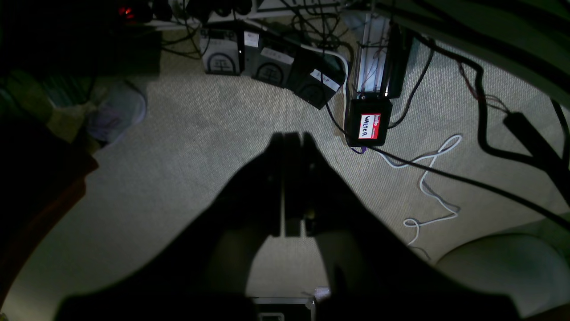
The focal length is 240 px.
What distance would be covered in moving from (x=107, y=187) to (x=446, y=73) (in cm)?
104.1

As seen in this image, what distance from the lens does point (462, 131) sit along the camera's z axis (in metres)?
0.63

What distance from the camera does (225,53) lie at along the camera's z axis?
477 mm

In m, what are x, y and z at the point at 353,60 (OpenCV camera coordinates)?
(0.128, -0.205, 0.484)

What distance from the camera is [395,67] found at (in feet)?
1.45

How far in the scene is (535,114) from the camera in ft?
2.02

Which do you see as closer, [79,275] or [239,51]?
[239,51]

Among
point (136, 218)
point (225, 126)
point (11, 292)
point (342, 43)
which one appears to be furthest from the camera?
point (11, 292)

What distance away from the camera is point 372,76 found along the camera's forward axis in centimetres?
46.1

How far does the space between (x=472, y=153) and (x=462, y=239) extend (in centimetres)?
39.2

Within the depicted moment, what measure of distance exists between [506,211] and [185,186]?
1.05 m

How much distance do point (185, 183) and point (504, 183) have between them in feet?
3.21

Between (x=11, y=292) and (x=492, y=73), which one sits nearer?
(x=492, y=73)

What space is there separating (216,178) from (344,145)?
401mm

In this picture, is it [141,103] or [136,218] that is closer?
[141,103]

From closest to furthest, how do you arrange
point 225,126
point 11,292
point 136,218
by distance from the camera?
1. point 225,126
2. point 136,218
3. point 11,292

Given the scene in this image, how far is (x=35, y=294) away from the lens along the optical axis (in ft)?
3.98

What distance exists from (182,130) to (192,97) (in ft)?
0.35

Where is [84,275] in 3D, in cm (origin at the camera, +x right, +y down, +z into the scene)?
(-98.4, 54.0, 114.5)

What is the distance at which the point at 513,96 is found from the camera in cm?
59.5

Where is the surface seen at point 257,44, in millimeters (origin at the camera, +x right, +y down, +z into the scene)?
(-63, -234, 475)

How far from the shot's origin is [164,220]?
35.03 inches

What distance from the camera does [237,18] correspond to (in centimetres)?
41.6
